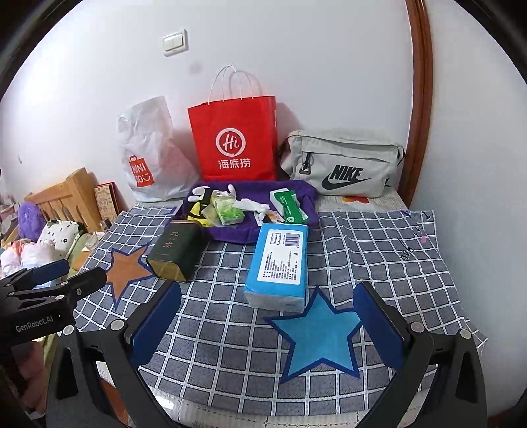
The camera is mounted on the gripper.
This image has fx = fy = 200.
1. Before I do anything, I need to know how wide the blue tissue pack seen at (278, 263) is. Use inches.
About 3.6 inches
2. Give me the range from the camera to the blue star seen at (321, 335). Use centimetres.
About 26.6 centimetres
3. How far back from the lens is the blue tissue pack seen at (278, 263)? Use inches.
About 12.4 inches
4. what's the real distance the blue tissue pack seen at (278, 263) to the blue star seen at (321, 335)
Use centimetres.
About 13.3 centimetres
